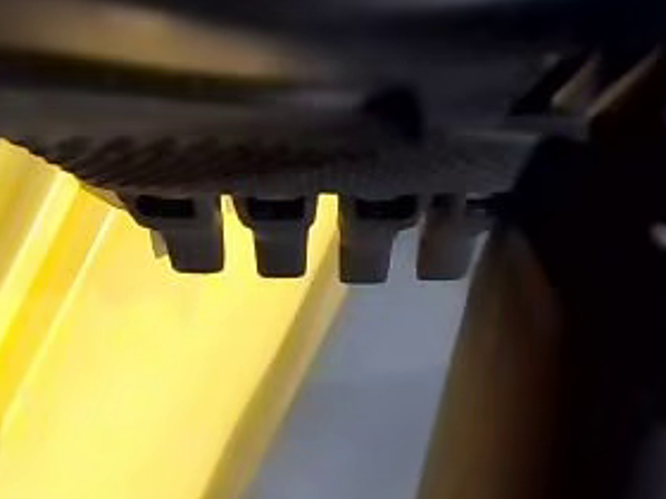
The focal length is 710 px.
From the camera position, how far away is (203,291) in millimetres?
195

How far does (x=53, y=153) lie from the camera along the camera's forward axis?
0.074 meters

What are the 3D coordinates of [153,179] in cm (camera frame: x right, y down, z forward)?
(-2.1, -0.8, 8.3)

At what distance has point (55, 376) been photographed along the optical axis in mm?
132

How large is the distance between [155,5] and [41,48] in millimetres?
10

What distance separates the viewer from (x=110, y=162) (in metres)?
0.076

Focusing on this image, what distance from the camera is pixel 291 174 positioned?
0.077 meters

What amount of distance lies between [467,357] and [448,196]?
3.7 cm

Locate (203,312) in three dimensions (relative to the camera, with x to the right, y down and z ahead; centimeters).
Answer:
(-3.8, 1.9, 20.6)

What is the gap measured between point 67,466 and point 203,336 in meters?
0.072

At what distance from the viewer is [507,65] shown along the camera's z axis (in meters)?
0.052

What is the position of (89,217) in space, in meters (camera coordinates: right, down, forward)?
(-0.043, -0.005, 0.126)

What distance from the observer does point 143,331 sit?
16.5 cm

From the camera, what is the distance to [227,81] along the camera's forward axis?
0.179 ft

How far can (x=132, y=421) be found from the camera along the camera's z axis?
0.183 m

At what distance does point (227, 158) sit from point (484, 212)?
0.039m
